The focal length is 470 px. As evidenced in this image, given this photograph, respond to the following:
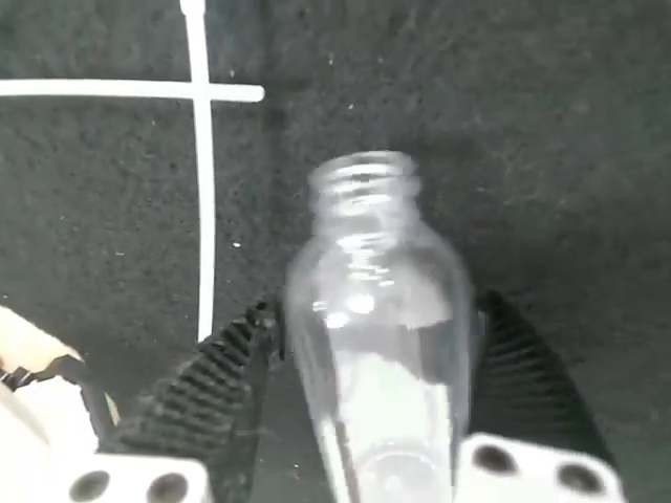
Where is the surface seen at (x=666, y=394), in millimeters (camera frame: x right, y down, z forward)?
(95, 42, 133)

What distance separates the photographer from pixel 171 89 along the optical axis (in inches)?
4.59

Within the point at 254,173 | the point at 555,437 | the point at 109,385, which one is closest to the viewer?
the point at 555,437

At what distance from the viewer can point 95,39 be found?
115 millimetres

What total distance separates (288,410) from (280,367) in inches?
0.80

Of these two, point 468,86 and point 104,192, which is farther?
point 104,192

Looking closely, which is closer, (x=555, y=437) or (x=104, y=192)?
(x=555, y=437)

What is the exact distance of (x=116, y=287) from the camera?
15.5cm

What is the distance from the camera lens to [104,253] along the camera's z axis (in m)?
0.149

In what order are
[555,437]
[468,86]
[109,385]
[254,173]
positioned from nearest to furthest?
[555,437] → [468,86] → [254,173] → [109,385]

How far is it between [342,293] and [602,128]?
0.068 metres

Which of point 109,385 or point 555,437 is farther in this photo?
point 109,385

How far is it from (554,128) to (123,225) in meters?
0.119

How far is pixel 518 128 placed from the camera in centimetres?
10.6

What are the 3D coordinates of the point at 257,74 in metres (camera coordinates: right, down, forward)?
(-0.017, -0.040, 0.112)

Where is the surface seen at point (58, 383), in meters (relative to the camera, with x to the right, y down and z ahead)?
(-0.102, 0.052, 0.179)

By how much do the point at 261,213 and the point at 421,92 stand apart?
0.172 feet

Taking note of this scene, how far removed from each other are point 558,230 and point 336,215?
5.4 centimetres

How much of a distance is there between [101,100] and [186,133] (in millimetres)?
24

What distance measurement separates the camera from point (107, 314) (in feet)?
0.532

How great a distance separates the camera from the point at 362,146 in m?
0.115

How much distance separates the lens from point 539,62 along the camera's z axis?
0.099m

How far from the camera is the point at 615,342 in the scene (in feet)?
0.420
